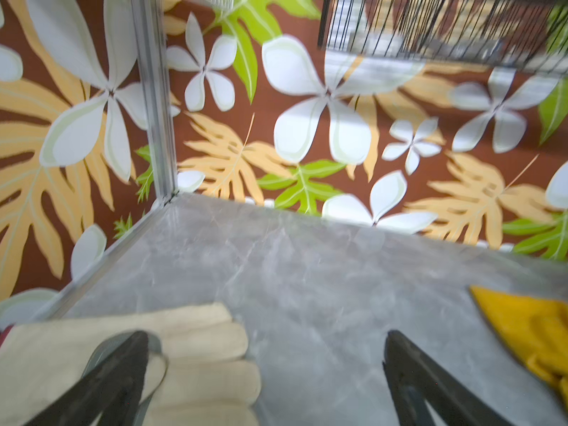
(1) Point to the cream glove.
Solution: <185, 332>
